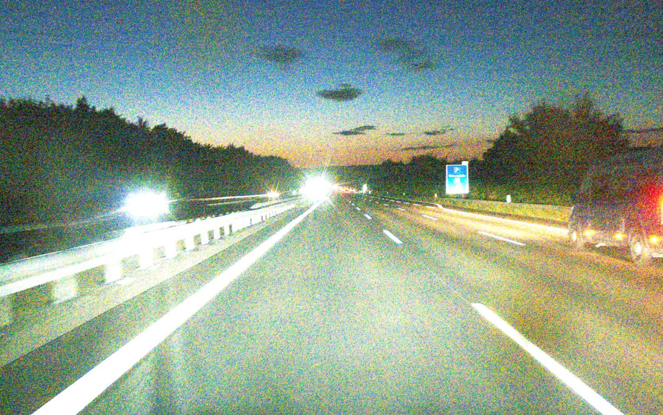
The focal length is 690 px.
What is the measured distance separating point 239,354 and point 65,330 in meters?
2.31

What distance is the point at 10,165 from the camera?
60895 mm

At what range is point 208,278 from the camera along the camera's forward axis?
1240 centimetres

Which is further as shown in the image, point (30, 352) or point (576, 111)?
point (576, 111)

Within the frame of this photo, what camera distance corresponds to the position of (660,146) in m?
14.8

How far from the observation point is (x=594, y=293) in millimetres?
10499

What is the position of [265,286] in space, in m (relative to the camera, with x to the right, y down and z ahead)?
(-1.07, 1.22, 11.25)

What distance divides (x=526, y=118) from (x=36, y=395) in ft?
174

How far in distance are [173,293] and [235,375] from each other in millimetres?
4861

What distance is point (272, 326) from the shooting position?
7.86 m

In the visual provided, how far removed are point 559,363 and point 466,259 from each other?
30.8 feet

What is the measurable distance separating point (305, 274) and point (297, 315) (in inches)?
165

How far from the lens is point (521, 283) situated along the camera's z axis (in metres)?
11.8

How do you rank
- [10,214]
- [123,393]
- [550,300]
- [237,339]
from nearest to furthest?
1. [123,393]
2. [237,339]
3. [550,300]
4. [10,214]

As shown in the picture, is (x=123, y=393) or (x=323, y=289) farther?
(x=323, y=289)

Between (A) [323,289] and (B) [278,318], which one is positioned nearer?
(B) [278,318]

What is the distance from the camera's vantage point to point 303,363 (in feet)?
20.6

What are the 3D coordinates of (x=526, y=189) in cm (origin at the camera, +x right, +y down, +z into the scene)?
(1620, -142, 5703)

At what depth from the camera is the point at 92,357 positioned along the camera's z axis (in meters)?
6.45

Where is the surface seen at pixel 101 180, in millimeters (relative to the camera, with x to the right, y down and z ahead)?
(-26445, -2999, 79976)

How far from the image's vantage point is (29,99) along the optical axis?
77418 mm

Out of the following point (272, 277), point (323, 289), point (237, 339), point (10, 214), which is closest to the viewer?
point (237, 339)

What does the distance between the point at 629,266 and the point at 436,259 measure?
4103 millimetres
